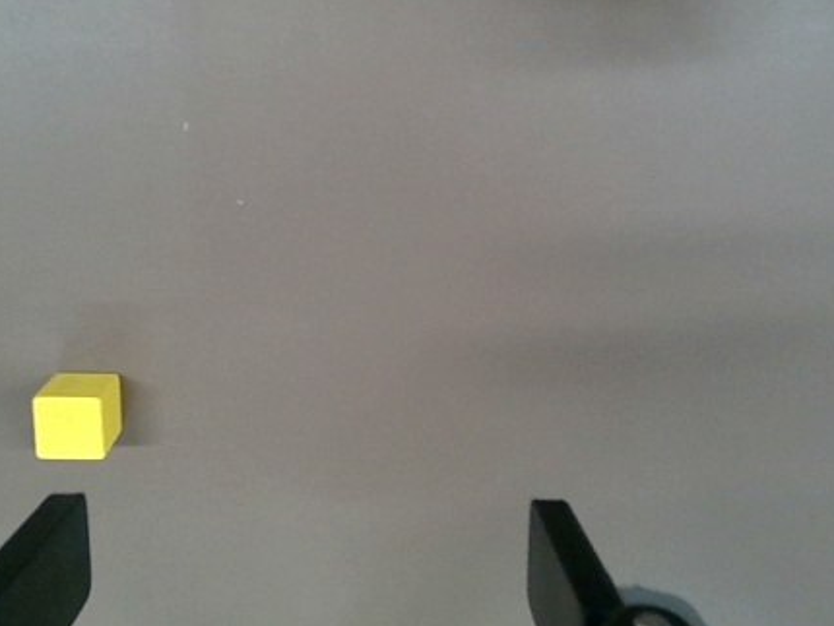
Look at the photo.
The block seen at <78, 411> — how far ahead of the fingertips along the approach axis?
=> 37.2 cm.
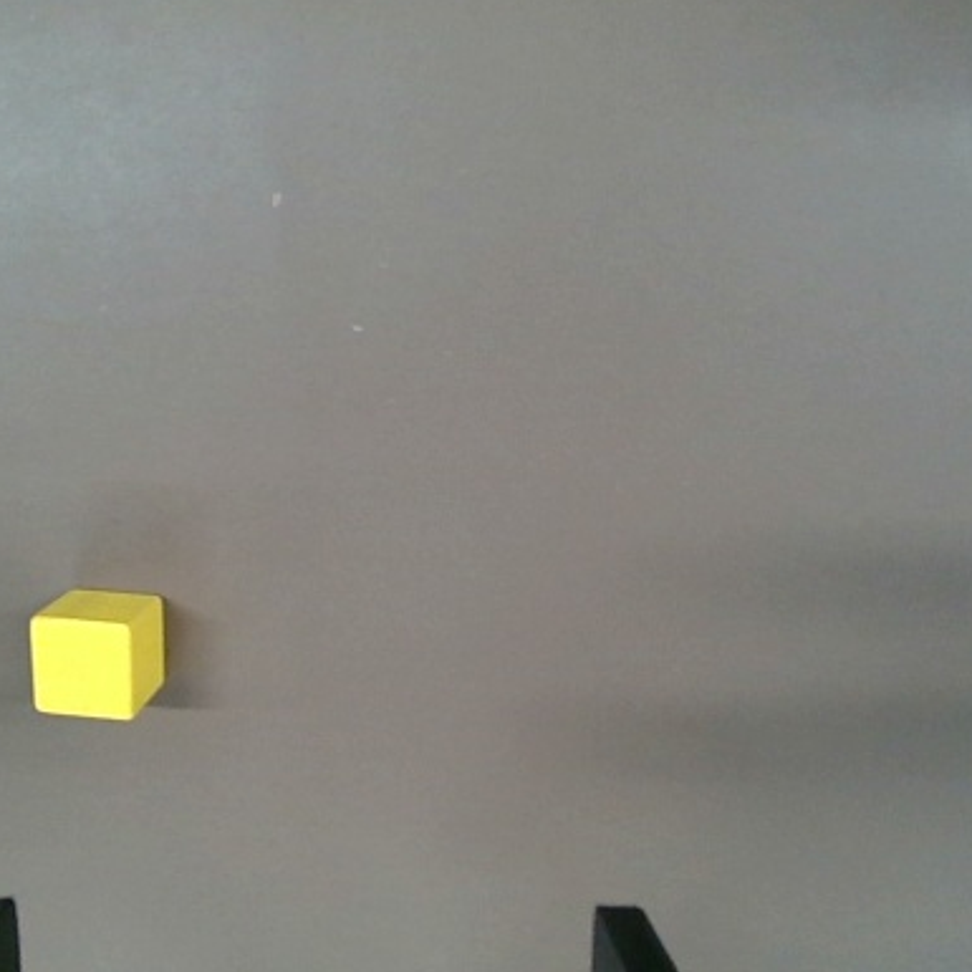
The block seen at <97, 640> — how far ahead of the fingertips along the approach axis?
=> 29.8 cm.
